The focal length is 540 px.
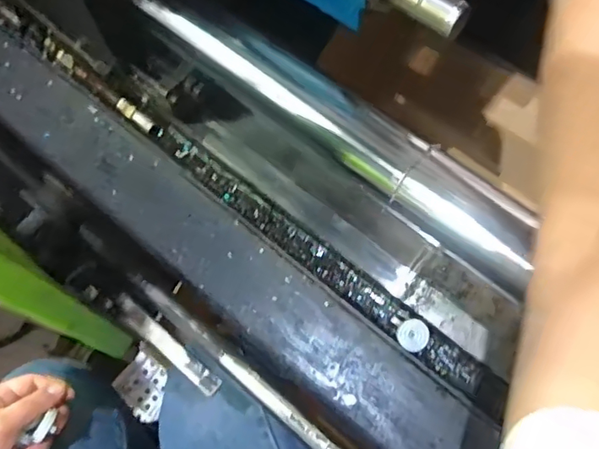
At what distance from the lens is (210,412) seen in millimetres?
543

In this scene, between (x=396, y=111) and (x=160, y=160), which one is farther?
(x=396, y=111)

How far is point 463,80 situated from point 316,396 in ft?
1.839

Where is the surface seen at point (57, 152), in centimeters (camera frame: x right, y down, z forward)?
(-28.0, -8.4, 64.2)

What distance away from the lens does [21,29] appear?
70.0 cm

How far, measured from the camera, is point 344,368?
1.696 feet

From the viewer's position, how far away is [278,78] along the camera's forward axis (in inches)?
22.23

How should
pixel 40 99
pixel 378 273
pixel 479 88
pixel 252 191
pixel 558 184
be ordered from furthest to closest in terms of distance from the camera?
1. pixel 479 88
2. pixel 40 99
3. pixel 252 191
4. pixel 378 273
5. pixel 558 184

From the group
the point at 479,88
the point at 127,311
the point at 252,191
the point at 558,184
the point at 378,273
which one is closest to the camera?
the point at 558,184

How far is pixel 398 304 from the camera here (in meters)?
0.524

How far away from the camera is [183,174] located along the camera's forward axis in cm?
60.7

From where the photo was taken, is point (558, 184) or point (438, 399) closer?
point (558, 184)

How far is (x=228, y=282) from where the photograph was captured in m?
0.559

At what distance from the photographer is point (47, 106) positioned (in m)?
0.662

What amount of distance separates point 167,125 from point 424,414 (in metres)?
0.420

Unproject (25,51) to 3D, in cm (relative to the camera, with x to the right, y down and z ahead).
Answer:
(-33.9, -21.5, 69.1)

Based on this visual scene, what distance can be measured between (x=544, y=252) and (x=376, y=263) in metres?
0.257

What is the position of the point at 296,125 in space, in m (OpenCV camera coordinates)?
(-0.003, -0.106, 0.574)

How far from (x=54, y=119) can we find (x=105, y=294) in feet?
0.975

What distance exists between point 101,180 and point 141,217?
6.5cm

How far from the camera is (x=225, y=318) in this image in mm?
543

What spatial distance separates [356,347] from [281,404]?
0.389 ft

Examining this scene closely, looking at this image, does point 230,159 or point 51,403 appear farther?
point 230,159
